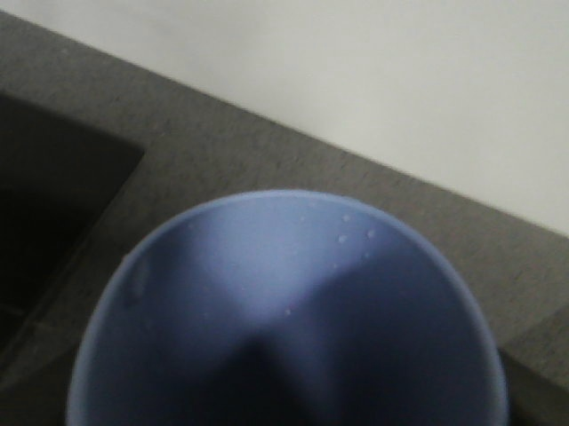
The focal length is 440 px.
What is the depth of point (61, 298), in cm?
23.5
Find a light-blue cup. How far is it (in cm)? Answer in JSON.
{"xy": [269, 308], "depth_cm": 11.4}
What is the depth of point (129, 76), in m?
0.38
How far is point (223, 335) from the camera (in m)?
0.09
